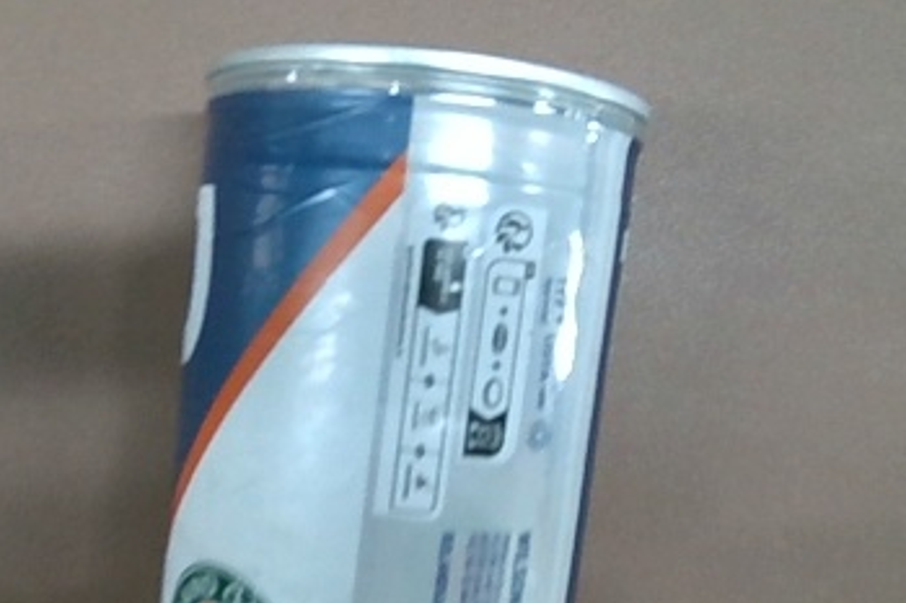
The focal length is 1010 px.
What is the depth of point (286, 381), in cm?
14.4
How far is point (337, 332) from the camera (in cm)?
14.1
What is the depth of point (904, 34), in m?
0.21
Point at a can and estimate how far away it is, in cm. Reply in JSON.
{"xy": [412, 213], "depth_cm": 13.9}
